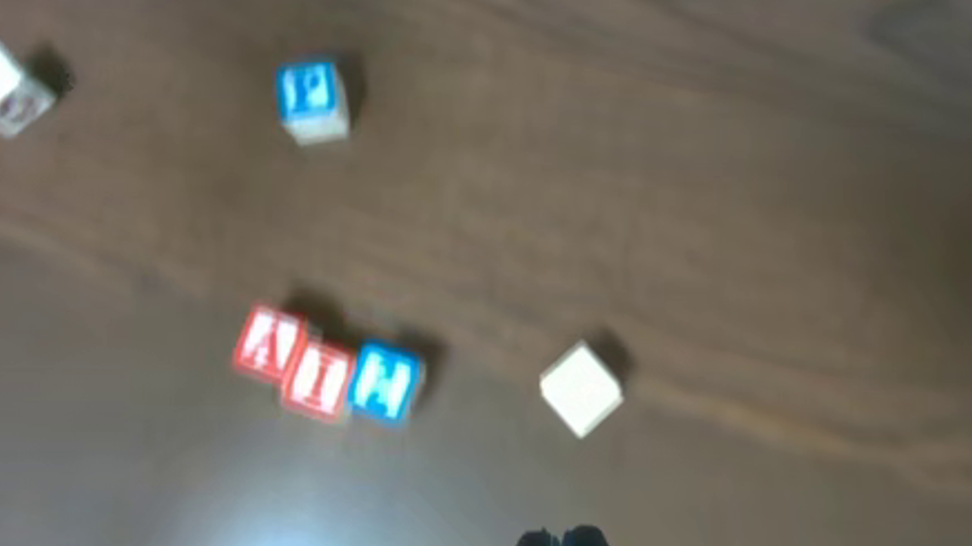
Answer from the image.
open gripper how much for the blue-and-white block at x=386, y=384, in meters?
0.031 m

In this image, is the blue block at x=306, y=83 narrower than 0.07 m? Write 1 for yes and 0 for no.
1

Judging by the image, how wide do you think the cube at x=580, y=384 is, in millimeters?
32 mm

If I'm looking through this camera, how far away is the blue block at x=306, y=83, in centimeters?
38.2 cm

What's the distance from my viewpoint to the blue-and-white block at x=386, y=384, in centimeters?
35.9 cm

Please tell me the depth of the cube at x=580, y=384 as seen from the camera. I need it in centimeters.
36.3 cm

